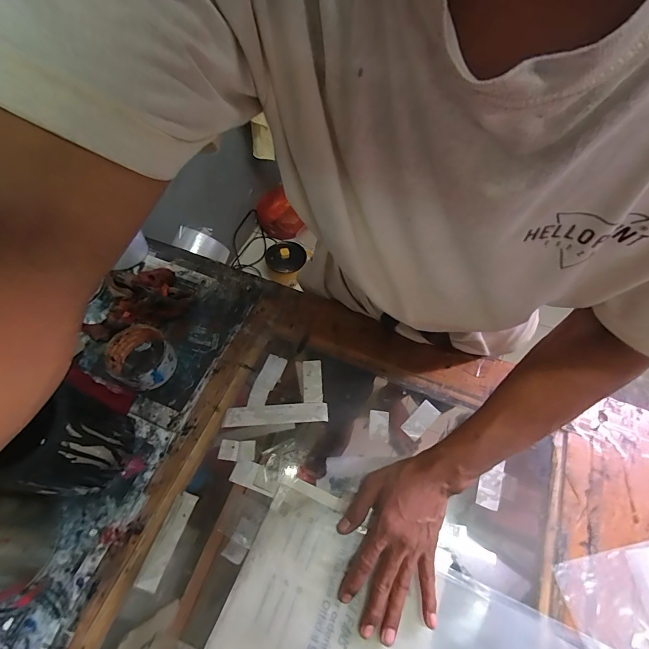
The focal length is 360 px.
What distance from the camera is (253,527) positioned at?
0.418m

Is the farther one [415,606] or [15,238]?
[415,606]

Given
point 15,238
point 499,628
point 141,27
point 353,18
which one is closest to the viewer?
point 15,238

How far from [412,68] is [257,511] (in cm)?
44.9

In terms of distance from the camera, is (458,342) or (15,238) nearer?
(15,238)

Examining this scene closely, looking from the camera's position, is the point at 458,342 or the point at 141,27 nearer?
the point at 141,27

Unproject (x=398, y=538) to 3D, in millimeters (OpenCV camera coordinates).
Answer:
(78, 226, 377)

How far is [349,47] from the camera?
190 mm

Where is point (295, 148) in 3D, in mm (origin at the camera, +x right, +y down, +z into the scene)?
(-20, -124, 250)

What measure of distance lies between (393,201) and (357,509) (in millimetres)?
341

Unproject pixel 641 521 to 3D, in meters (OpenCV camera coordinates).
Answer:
(0.376, 0.233, 0.422)

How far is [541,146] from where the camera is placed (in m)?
0.177

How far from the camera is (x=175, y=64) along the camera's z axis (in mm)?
162

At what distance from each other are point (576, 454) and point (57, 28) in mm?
611

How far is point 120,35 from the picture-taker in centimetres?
14.6

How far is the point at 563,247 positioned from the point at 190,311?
0.493m

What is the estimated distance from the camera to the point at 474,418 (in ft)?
1.314

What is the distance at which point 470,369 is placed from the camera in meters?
0.521

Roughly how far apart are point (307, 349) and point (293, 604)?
0.305 m

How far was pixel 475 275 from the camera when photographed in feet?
0.974

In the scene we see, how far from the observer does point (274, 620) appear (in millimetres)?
378

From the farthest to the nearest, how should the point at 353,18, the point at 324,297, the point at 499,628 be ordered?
the point at 324,297 → the point at 499,628 → the point at 353,18

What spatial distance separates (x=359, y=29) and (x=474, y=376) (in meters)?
0.451
